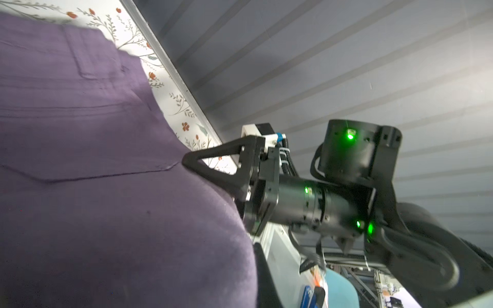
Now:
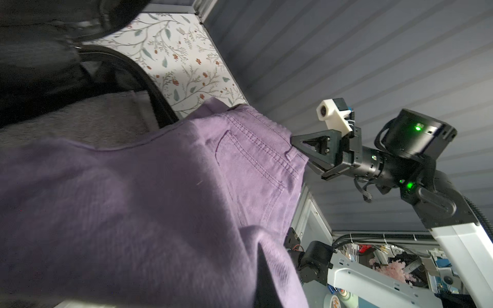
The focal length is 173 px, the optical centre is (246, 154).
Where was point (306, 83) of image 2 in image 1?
[274, 22]
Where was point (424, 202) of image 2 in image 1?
moved
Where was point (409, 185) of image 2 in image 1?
moved
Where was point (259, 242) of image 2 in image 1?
moved
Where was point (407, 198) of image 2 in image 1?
moved
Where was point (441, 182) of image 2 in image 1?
moved
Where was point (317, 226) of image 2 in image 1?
[282, 251]
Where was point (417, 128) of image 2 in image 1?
moved
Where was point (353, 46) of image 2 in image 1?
out of view
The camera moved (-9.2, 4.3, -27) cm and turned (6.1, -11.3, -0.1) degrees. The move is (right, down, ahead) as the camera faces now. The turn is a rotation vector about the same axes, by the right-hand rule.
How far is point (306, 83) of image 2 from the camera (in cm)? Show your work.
Same point in image 1: (274, 22)
Lens distortion: small, but non-square pixels can throw off triangulation
Depth ~ 55.0 cm
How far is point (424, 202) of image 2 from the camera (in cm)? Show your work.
Same point in image 1: it moved, so can't triangulate
Depth ~ 26.2 cm
